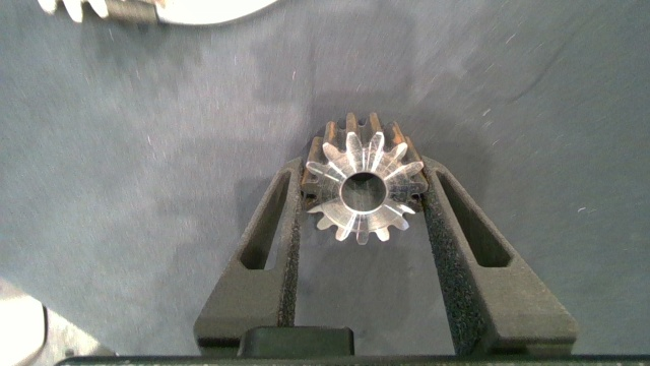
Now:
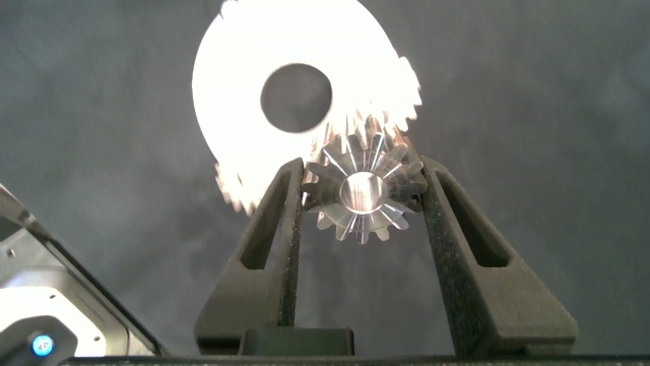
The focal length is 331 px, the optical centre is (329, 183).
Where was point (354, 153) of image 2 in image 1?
moved
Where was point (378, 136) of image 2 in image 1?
moved
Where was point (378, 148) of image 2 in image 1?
moved
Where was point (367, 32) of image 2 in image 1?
out of view
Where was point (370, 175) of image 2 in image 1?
moved
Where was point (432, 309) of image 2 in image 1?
hidden
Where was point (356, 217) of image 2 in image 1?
moved
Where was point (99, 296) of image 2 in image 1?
out of view
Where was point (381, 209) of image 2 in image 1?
moved
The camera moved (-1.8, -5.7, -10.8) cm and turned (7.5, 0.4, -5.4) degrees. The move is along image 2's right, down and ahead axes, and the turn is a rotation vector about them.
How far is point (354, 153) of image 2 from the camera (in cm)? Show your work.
Match in image 1: it moved, so can't triangulate
Estimated depth ~ 10.5 cm
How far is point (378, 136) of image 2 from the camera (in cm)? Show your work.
Match in image 1: it moved, so can't triangulate
Estimated depth ~ 10.6 cm
